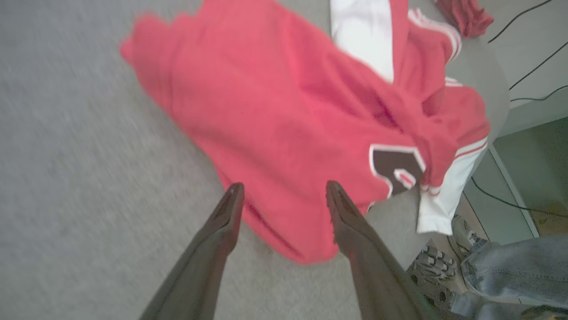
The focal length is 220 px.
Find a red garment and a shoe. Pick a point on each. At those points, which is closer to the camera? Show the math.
Red garment: pixel (474, 16), depth ≈ 31.2 cm
Shoe: pixel (464, 238), depth ≈ 72.6 cm
Comparison: 31.2 < 72.6
Closer: red garment
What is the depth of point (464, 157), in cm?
24.2
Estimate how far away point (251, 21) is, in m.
0.147
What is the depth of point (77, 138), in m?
0.113
